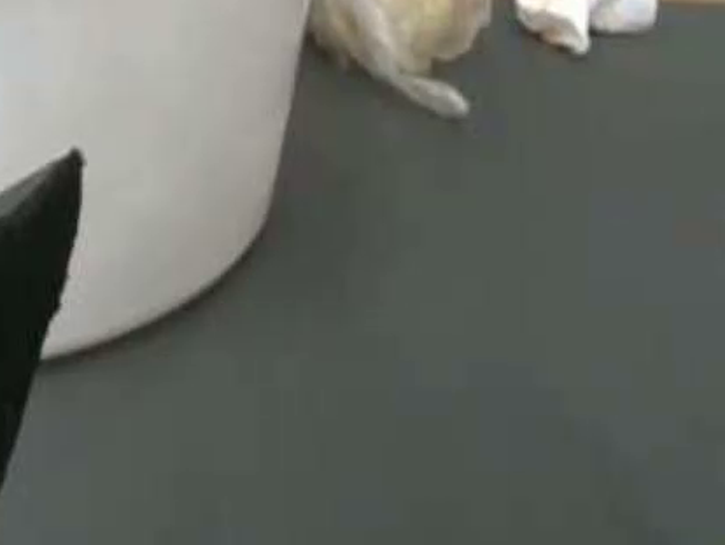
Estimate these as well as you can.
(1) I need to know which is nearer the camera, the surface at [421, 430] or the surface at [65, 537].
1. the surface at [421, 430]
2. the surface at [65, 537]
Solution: 2. the surface at [65, 537]
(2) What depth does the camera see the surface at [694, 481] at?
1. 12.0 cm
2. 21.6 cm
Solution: 2. 21.6 cm
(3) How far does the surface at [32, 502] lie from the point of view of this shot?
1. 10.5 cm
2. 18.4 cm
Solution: 2. 18.4 cm
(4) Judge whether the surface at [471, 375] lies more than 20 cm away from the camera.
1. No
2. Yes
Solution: 2. Yes
